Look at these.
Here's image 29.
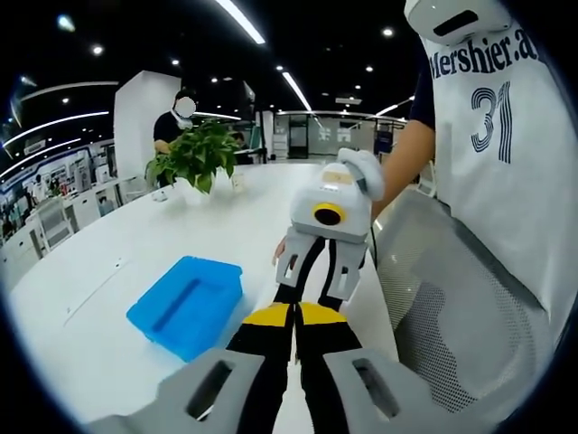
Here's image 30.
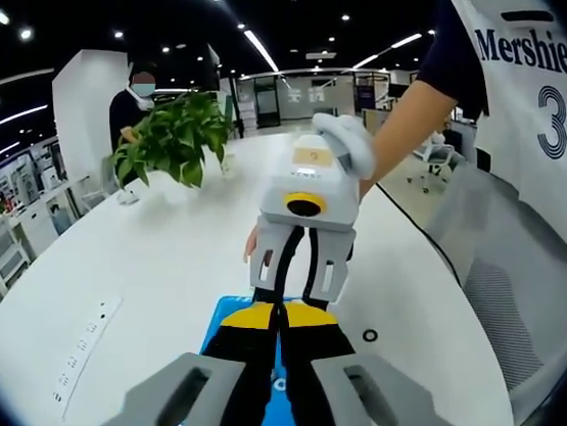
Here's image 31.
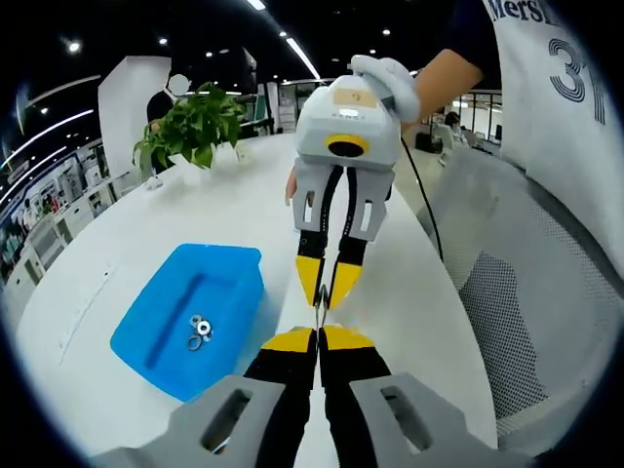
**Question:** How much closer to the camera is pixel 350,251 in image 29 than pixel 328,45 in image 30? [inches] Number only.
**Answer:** 143.6

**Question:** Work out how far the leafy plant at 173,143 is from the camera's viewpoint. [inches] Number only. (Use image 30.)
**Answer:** 19.0

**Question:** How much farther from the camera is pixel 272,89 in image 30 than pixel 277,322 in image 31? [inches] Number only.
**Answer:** 187.6

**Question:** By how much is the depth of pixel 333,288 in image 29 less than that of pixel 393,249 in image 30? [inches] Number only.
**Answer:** 7.3

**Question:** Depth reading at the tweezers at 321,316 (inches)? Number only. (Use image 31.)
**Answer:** 7.8

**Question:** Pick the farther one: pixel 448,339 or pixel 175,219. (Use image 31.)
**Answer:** pixel 175,219

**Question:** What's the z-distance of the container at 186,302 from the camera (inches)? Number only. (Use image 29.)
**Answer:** 10.3

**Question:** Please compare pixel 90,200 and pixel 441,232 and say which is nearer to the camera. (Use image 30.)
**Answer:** pixel 441,232

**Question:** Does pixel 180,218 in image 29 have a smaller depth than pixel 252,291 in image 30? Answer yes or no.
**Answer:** No.

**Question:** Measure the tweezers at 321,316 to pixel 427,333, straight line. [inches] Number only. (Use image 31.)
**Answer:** 4.5

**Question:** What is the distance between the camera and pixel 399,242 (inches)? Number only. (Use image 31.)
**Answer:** 11.5

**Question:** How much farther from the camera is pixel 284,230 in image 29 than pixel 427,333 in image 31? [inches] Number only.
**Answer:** 13.5

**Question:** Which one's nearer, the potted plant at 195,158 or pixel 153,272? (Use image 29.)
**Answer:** pixel 153,272

